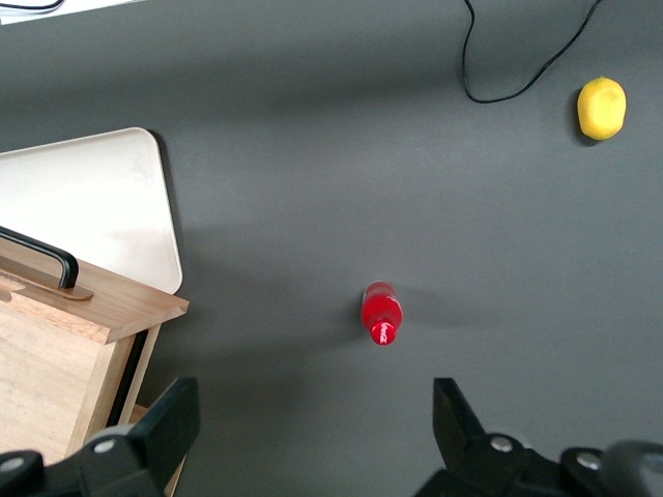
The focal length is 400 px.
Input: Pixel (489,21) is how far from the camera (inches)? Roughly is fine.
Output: 22 inches
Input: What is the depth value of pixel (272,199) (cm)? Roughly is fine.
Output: 61 centimeters
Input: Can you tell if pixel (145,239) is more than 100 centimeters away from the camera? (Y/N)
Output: N
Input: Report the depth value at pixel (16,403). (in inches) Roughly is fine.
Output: 17 inches
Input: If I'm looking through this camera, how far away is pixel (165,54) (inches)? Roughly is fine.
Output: 24 inches
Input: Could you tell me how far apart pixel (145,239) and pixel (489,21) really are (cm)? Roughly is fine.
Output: 61 centimeters
